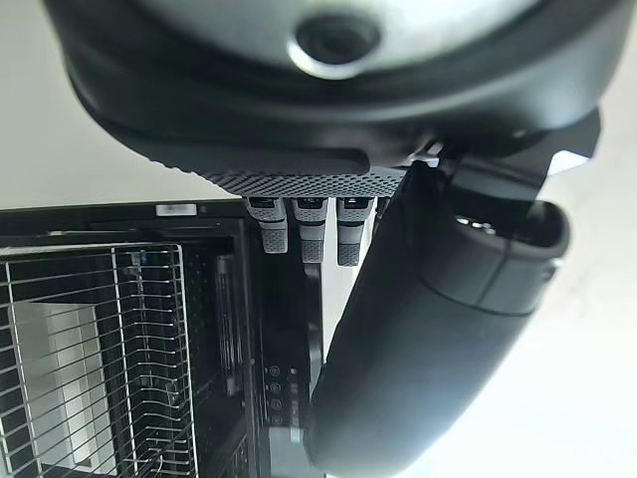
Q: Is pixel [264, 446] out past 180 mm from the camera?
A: Yes
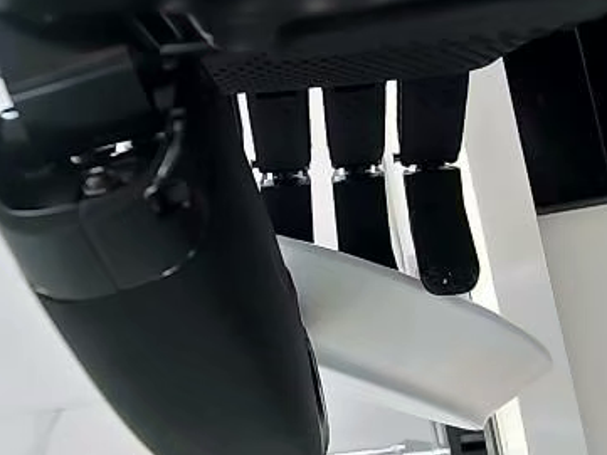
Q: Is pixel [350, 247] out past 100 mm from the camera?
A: Yes
